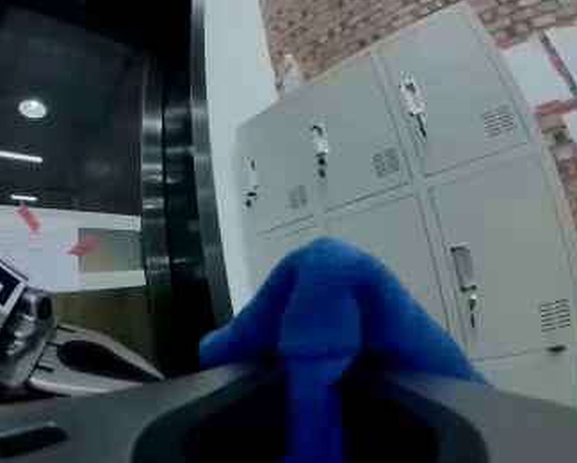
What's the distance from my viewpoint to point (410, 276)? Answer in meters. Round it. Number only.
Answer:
0.60
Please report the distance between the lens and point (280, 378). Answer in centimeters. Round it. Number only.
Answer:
9
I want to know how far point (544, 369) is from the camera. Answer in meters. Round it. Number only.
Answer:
0.39
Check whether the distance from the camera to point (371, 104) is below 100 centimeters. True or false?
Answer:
True.
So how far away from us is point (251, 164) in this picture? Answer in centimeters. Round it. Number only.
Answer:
95
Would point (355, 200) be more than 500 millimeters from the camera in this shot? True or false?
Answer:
True.
